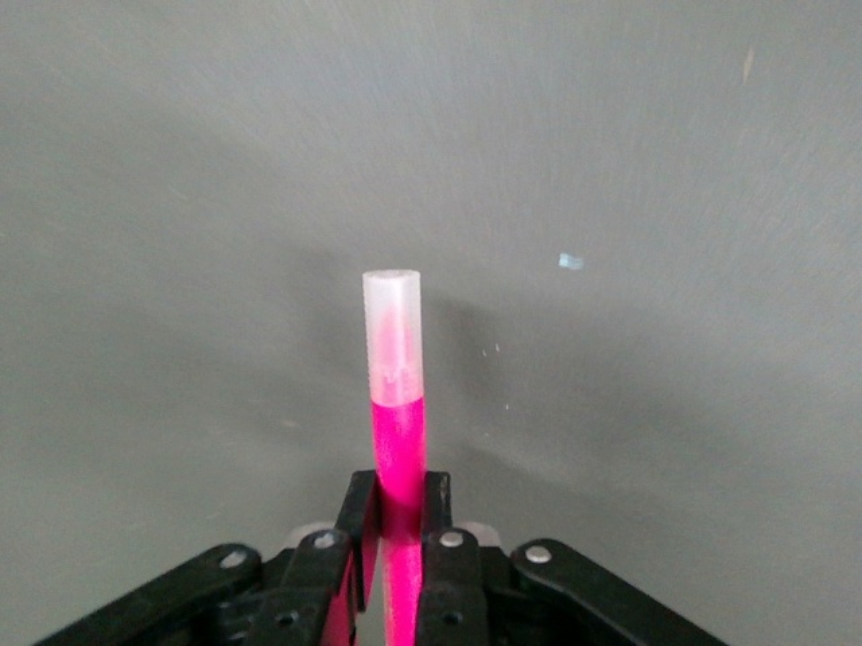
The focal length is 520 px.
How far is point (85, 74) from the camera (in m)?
0.182
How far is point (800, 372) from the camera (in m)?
0.191
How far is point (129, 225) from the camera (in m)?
0.196
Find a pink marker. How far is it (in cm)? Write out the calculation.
Position in the image: (393, 312)
Endpoints: (376, 458), (424, 457)
Size in the image = √((424 - 376)² + (458 - 457)²) = 48 px
Actual size ≈ 1.4 cm
Distance = focal length × actual size / size in the image = 520 × 1.4 / 48 = 15.2 cm
